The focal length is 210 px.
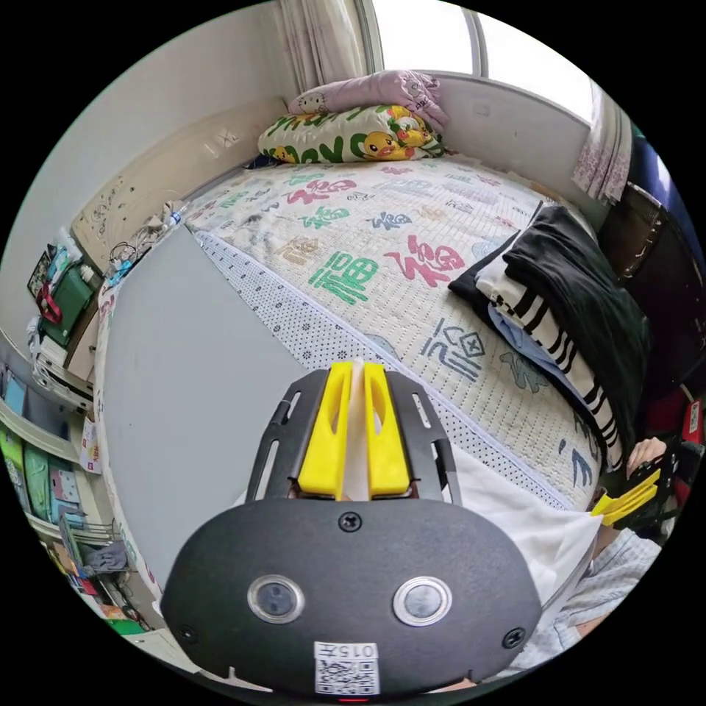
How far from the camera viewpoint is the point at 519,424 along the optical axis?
224 millimetres

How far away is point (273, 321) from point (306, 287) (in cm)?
9.0

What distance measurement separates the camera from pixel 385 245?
1.298 ft

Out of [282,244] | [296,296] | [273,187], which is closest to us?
[296,296]

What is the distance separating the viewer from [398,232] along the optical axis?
0.413 meters

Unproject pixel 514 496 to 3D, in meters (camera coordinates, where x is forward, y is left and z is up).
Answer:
(0.167, -0.188, -0.161)

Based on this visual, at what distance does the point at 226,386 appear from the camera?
284 millimetres

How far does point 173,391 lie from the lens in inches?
11.57

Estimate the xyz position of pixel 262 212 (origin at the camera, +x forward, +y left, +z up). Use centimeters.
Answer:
(56.5, 31.9, 50.9)

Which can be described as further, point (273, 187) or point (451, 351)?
point (273, 187)

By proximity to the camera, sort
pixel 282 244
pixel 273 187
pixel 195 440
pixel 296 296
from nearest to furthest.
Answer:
pixel 195 440 → pixel 296 296 → pixel 282 244 → pixel 273 187

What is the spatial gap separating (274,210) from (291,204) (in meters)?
0.061

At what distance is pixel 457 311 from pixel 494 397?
147 mm

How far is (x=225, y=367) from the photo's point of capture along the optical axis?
30.0 centimetres

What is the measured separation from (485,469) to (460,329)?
0.662ft

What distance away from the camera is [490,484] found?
0.179 meters

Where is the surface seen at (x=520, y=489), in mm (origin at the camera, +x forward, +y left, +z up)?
(172, -200, -157)

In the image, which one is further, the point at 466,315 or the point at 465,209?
the point at 465,209

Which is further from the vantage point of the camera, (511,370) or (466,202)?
(466,202)

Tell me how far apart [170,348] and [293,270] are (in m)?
0.320

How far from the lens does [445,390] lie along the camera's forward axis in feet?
0.842

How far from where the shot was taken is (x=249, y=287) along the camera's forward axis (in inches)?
14.93

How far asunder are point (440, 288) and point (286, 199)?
652mm
